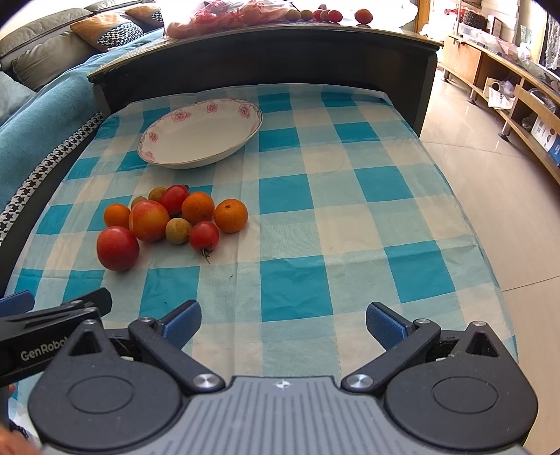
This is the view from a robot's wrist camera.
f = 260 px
distance camera to the spot at pixel (x=454, y=315) ... 18.0 cm
distance camera to the spot at pixel (x=108, y=241) ... 20.6 cm
distance camera to the spot at pixel (x=180, y=102) ... 40.5 cm
distance camera to the spot at pixel (x=277, y=76) ... 38.8 cm
distance camera to the spot at pixel (x=151, y=111) ... 40.7 cm
distance camera to the spot at pixel (x=196, y=445) ... 3.6 cm
the spot at pixel (x=177, y=179) z-depth ... 31.4 cm
